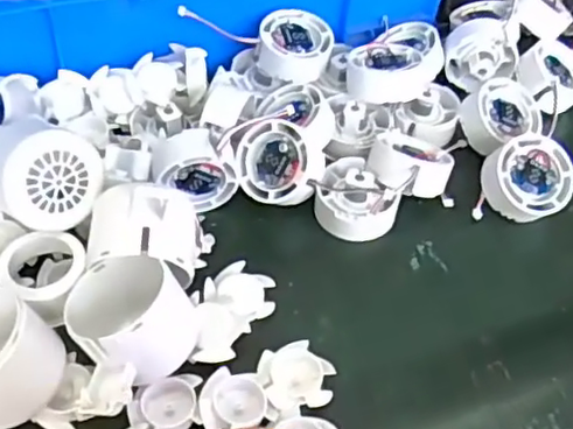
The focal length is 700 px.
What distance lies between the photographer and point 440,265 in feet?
1.471

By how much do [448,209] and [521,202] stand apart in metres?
0.047

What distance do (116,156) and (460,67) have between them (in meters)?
0.275

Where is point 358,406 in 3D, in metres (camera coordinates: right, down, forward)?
(0.039, 0.104, 0.383)

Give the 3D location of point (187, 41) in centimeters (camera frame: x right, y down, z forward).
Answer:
(-7.1, -12.3, 49.7)

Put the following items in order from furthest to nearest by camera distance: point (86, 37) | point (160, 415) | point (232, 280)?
1. point (86, 37)
2. point (232, 280)
3. point (160, 415)

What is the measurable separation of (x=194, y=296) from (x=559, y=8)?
41.7 centimetres

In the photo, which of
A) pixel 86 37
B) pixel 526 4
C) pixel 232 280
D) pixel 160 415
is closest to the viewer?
pixel 160 415

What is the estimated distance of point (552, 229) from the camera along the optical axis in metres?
0.473

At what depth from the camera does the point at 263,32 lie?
50.1 cm

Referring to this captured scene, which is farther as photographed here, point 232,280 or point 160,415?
point 232,280

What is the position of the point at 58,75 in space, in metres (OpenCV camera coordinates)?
(-0.154, -0.095, 0.472)

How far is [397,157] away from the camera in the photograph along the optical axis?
456mm

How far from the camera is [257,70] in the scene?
52.0cm

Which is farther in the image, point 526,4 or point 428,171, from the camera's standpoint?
point 526,4

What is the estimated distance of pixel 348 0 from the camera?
535 mm

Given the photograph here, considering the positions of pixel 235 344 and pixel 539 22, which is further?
pixel 539 22

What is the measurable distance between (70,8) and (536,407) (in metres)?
0.369

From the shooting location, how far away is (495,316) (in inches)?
16.79

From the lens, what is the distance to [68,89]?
472 mm

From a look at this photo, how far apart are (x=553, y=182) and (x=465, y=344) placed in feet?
0.426

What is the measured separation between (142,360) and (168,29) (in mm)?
239

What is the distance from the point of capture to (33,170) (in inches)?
14.78
